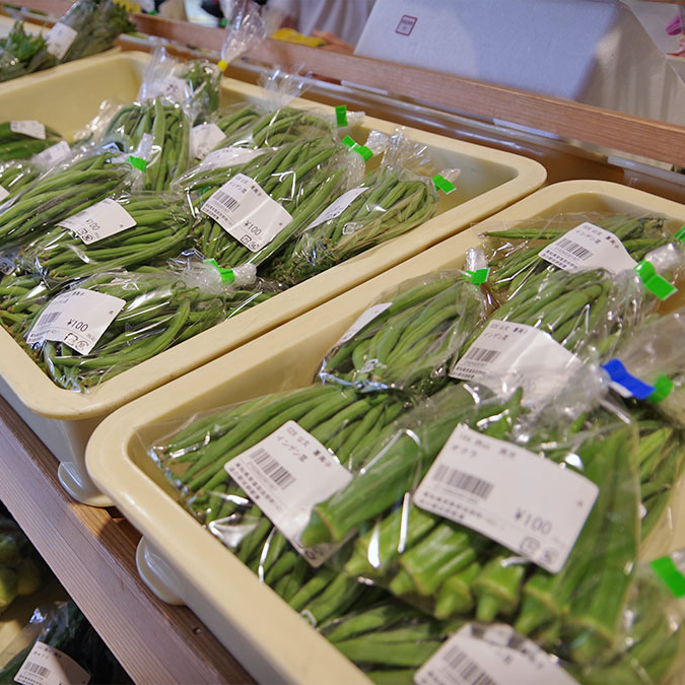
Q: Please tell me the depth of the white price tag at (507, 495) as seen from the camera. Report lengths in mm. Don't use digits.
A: Three hundred seventy-nine millimetres.
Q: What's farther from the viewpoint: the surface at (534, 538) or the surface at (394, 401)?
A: The surface at (394, 401).
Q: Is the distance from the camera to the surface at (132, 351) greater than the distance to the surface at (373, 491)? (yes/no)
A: Yes.
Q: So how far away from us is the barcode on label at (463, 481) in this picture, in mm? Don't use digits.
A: Three hundred eighty-eight millimetres.
